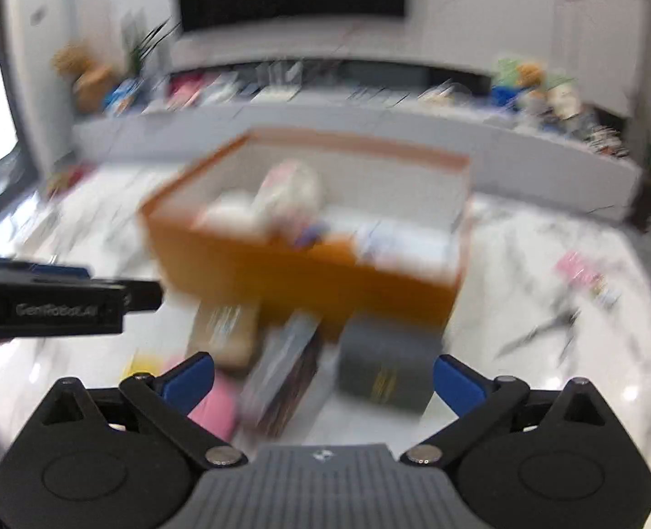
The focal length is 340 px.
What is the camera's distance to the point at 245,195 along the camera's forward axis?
47.4cm

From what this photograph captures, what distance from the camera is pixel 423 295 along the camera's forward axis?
0.221 metres

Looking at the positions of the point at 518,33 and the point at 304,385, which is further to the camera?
the point at 518,33

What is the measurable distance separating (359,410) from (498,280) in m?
0.237

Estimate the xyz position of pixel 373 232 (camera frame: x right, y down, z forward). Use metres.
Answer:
(0.063, -0.042, 0.445)

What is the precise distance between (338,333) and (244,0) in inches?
66.38

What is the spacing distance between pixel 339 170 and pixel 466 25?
4.411 ft

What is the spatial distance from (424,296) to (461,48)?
1530 mm

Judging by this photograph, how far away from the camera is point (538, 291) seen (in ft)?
1.178

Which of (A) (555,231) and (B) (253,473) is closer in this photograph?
(B) (253,473)

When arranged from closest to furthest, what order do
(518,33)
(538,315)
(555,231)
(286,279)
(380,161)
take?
(286,279) < (538,315) < (380,161) < (555,231) < (518,33)

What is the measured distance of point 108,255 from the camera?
0.432 metres

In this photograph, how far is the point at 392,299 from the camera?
0.763 feet

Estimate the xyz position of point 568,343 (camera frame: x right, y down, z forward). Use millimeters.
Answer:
(266, 84, 297)

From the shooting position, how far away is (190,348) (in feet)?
0.862

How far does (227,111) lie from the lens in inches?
59.57

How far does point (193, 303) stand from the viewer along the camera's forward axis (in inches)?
13.55
